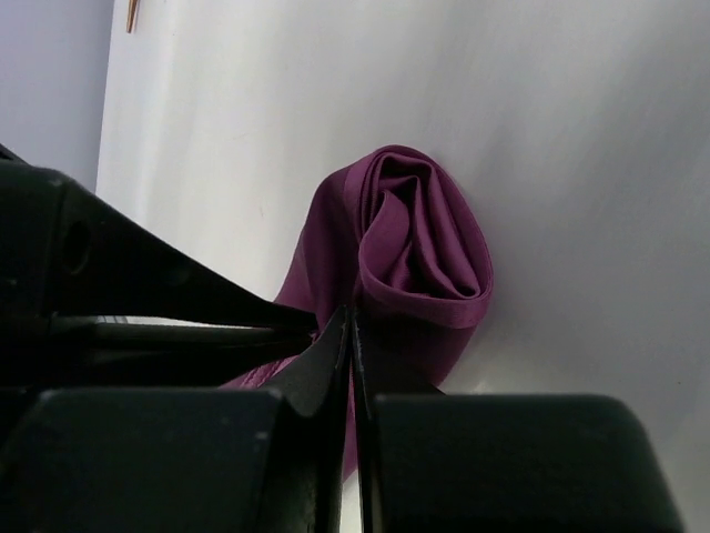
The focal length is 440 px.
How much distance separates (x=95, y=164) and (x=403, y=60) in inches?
22.97

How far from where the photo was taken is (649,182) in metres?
0.103

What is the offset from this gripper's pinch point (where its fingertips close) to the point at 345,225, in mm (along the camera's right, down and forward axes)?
(-1, -32, 5)

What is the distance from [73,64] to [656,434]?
66.9 cm

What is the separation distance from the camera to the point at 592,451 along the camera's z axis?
31 mm

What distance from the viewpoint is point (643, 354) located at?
10.5cm

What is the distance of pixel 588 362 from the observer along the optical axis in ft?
0.376

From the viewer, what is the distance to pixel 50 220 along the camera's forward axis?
63mm

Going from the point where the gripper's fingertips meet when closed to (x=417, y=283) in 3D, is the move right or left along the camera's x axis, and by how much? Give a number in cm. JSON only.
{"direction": "right", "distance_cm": 2.2}

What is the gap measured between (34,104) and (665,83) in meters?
0.654

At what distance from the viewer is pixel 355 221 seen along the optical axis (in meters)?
0.146

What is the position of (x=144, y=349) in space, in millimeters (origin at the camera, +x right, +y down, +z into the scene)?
(-49, 19, 100)

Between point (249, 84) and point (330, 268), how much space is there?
156 millimetres

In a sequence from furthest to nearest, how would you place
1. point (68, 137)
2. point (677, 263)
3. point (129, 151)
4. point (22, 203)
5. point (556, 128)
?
1. point (68, 137)
2. point (129, 151)
3. point (556, 128)
4. point (677, 263)
5. point (22, 203)

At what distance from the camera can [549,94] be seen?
0.399ft

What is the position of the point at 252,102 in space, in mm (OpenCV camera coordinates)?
(-61, -95, 252)

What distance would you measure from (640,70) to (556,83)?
0.068ft

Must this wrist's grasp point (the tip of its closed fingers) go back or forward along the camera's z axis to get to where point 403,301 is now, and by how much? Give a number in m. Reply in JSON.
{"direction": "back", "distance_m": 0.021}

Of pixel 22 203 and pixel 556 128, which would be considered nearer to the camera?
pixel 22 203

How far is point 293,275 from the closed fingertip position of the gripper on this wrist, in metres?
0.039

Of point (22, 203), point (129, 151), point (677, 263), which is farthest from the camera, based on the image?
point (129, 151)

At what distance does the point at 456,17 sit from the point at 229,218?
0.183 meters

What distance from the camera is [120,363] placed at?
0.092 meters

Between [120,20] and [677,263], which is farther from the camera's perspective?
[120,20]

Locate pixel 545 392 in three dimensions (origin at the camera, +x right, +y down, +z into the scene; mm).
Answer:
(54, 36, 123)

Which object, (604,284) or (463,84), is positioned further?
(463,84)

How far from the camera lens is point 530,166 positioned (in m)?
0.126
